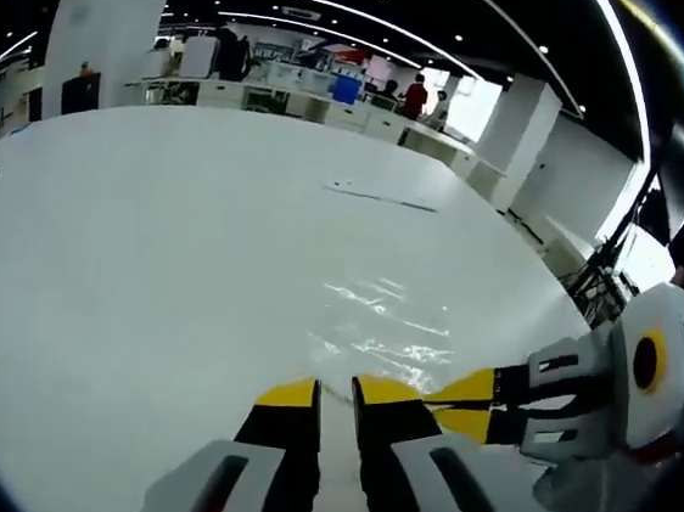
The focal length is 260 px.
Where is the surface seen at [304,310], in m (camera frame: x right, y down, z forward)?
(-0.039, 0.057, 0.263)

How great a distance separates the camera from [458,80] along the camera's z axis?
15.845ft

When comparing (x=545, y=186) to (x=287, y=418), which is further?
(x=545, y=186)

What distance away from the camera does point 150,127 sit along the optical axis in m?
0.517

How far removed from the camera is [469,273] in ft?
1.438

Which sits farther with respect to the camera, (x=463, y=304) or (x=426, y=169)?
(x=426, y=169)

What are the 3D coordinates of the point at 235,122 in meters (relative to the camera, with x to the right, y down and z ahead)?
(-0.339, -0.435, 0.699)

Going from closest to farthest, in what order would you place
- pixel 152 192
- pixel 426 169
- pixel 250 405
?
pixel 250 405 < pixel 152 192 < pixel 426 169

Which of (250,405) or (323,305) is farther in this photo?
(323,305)

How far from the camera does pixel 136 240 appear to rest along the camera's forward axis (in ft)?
0.801

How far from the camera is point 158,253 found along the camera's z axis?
0.245 meters

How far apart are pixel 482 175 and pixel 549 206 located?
1.704 m

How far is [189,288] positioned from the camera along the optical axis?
0.756 ft

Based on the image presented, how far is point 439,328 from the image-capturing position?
1.002 feet

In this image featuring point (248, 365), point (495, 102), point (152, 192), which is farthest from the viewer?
point (495, 102)

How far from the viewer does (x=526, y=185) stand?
13.476 ft

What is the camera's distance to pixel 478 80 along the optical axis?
4278 millimetres

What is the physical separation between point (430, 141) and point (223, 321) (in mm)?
3523

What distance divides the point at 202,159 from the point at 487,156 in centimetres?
480.2

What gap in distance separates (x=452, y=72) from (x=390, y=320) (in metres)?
7.091

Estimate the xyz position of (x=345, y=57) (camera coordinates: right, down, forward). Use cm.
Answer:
(14.3, -516.2, 523.8)

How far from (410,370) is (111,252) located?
0.371 metres

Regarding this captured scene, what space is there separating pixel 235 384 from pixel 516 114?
16.285 feet
